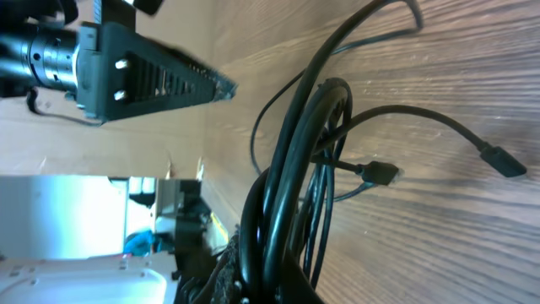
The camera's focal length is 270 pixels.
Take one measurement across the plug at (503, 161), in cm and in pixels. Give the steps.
True size ~ 1.3 cm
Endpoints: (496, 170), (509, 154)
Size in pixels = sqrt((509 - 496)**2 + (170 - 154)**2) = 21 px
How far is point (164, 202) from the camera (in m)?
3.573
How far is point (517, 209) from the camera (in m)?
0.179
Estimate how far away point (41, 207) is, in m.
3.370
